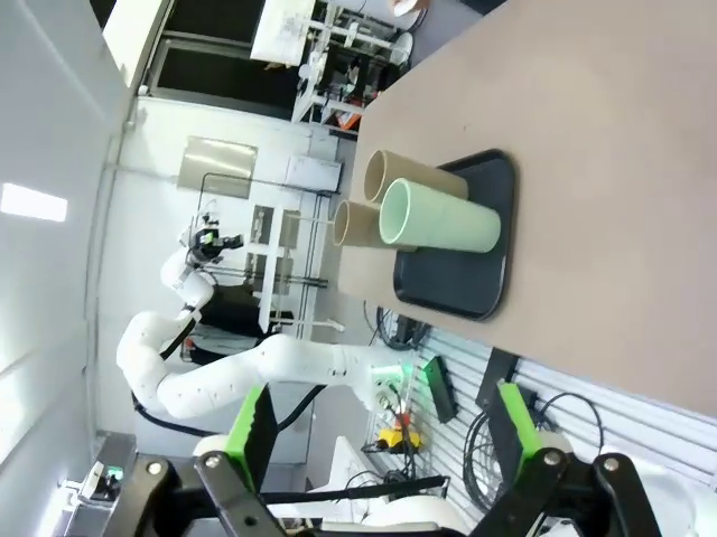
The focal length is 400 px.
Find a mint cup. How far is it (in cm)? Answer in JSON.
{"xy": [419, 217], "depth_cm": 49.3}
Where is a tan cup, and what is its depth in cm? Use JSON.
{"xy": [389, 167], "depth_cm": 57.1}
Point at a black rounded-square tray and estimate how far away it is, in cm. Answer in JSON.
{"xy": [452, 282], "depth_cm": 65.7}
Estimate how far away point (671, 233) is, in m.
0.30
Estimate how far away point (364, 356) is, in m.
1.04
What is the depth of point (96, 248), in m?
3.56
